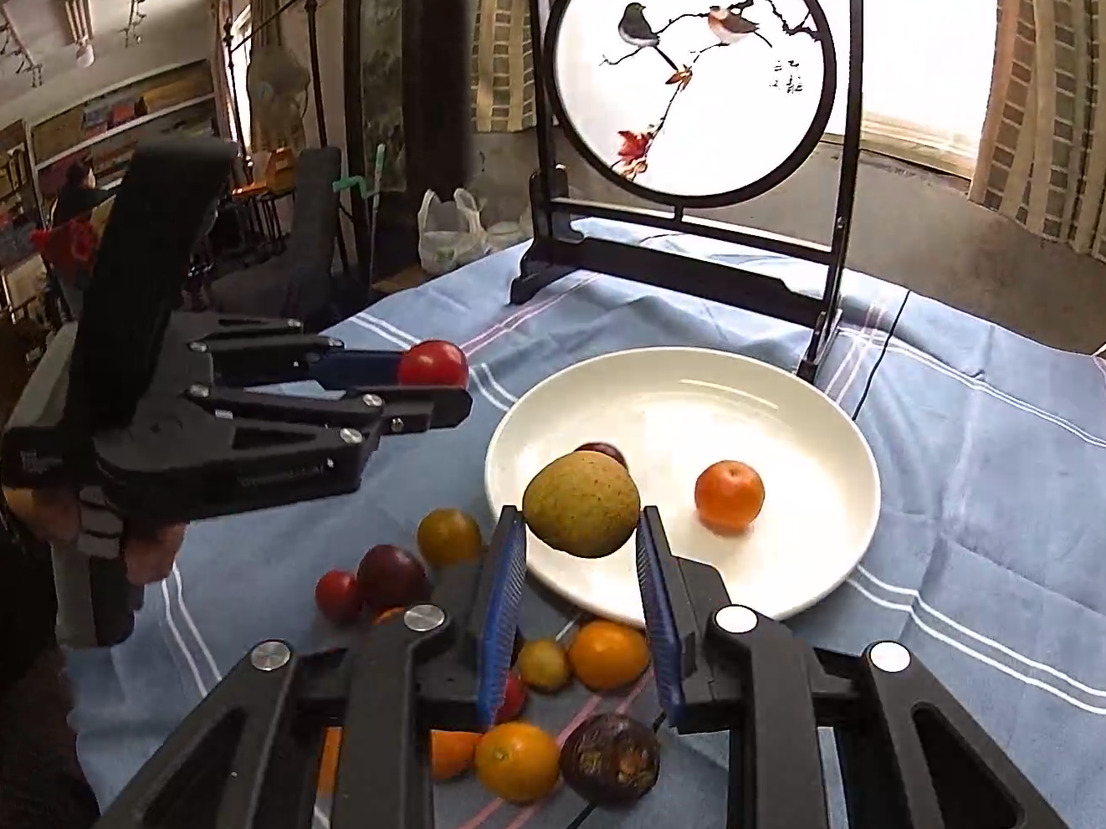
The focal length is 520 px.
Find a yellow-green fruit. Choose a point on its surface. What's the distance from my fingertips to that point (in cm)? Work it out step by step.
Where the fingertips would meet: at (586, 533), depth ≈ 12.9 cm
Yellow-green fruit: at (580, 504), depth ≈ 11.4 cm
Forward = object depth − fingertip depth = 11.4 − 12.9 = -1.5 cm
Right of the fingertips ≈ -0.1 cm
Down from the fingertips ≈ -1.1 cm
Total distance = √(forward² + right² + down²) = √((-1.5)² + (-0.1)² + (-1.1)²) = 1.9 cm
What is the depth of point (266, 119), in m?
2.10
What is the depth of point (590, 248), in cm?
59.0
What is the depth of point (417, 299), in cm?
58.8
